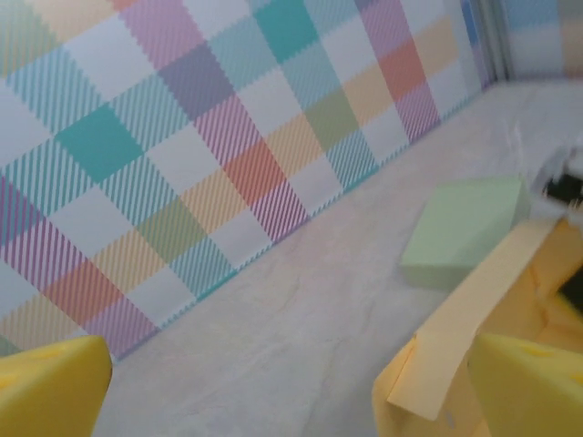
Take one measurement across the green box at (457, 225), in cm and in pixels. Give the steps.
Actual span ~ 17.3 cm
Edges: (405, 277), (507, 177)
Span in the image = sqrt((507 - 405)**2 + (277 - 177)**2) = 143 px
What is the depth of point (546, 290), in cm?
28.9
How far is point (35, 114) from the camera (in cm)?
49.6
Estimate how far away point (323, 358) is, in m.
0.40
